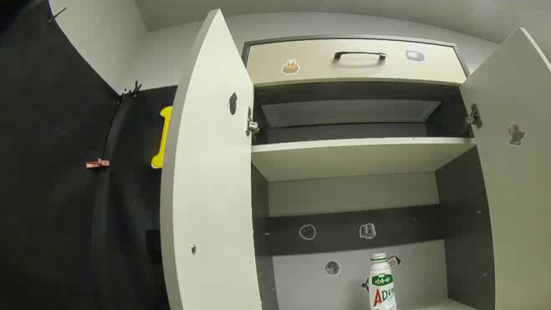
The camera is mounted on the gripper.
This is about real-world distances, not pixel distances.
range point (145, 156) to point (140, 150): 0.057 meters
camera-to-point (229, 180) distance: 0.442 meters
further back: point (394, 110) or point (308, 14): point (308, 14)
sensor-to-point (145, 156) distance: 1.383 meters
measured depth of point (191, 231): 0.285 meters
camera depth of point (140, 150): 1.341 meters
